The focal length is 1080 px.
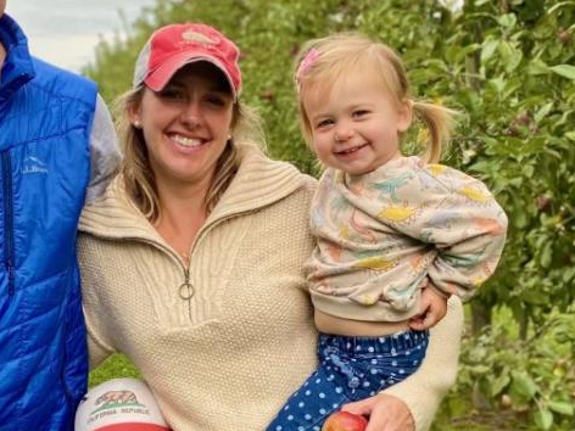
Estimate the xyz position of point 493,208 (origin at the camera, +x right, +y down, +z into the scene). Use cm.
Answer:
(36, -1, 193)

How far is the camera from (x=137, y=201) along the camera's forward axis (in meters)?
1.99

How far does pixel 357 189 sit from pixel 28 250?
0.59 meters

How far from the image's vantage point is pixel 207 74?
1911mm

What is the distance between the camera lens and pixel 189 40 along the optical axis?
6.25 ft

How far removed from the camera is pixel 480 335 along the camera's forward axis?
4.42 meters

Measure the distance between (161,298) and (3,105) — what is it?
0.44 m

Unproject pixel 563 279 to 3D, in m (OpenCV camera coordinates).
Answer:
(0.96, 0.23, 3.89)

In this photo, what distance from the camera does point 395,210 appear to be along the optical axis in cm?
191

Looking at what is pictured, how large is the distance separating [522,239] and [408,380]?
2299 mm

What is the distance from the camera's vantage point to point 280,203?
2.01m

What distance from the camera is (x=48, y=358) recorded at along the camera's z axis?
190cm

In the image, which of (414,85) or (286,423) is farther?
(414,85)

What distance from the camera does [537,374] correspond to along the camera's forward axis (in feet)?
12.7

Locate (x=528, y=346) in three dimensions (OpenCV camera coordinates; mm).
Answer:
(872, 480, 4043)

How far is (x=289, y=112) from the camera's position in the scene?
718cm

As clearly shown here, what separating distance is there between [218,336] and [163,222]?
0.25 m

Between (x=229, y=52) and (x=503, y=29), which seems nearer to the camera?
(x=229, y=52)

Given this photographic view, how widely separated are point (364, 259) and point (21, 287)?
0.60 meters

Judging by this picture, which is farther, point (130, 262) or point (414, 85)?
point (414, 85)

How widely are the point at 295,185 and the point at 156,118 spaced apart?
293mm
